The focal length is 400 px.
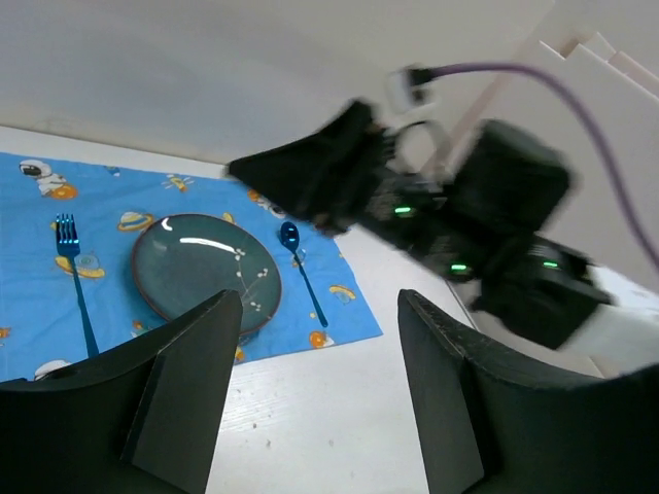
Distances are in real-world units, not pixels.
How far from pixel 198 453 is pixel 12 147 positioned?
63.4 centimetres

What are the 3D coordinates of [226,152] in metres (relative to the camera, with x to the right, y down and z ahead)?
(-0.202, -0.190, 0.763)

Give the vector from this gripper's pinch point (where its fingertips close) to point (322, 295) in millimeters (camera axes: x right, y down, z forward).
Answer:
(-11, 58, 546)

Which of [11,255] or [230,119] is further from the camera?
[230,119]

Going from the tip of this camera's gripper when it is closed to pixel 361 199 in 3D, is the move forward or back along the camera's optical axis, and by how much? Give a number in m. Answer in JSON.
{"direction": "forward", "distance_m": 0.142}

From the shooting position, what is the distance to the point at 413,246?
30.9 cm

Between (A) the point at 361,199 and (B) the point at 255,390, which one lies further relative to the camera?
(B) the point at 255,390

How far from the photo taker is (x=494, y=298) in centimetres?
29.5

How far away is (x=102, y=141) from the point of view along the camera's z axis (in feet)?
2.112

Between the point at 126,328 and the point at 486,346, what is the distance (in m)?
0.483

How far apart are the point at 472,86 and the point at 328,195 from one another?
2.469 ft

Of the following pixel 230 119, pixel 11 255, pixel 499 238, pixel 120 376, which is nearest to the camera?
pixel 120 376

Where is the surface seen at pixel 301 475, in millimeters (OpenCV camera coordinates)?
(-37, 268, 480)

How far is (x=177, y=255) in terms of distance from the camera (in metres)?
0.573

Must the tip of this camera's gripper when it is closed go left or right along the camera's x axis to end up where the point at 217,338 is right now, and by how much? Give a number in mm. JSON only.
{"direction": "left", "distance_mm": 29}

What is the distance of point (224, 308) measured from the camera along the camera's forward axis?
0.131 meters

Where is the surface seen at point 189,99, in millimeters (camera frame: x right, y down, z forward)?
(-229, -248, 645)

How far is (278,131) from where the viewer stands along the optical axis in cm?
77.2

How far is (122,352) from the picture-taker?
0.088 m

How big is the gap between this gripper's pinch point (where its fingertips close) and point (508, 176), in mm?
172

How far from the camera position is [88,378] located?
69 mm

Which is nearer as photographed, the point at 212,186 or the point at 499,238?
the point at 499,238

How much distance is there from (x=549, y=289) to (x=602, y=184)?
2.017 feet

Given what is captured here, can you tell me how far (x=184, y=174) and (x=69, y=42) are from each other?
0.797ft

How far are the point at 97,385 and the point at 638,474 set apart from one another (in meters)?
0.070

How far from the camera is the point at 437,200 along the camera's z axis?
0.970ft

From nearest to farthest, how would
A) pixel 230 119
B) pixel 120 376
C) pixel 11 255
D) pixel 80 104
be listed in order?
pixel 120 376 → pixel 11 255 → pixel 80 104 → pixel 230 119
